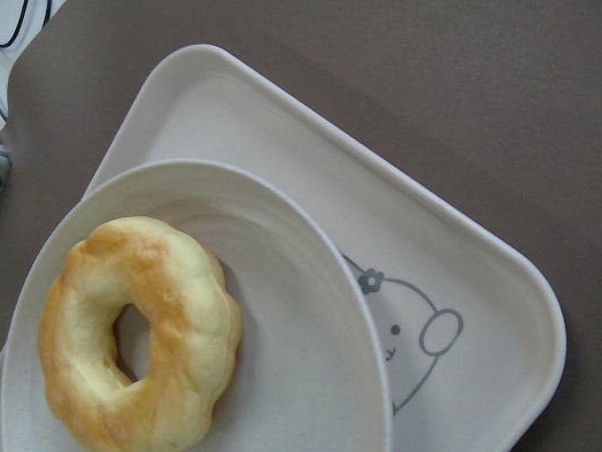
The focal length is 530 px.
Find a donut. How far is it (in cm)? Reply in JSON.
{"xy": [139, 262], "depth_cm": 20.6}
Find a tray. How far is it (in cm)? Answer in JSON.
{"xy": [469, 315], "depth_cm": 18.1}
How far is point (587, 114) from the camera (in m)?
0.171
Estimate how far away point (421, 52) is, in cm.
19.8
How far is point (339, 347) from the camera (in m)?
0.197
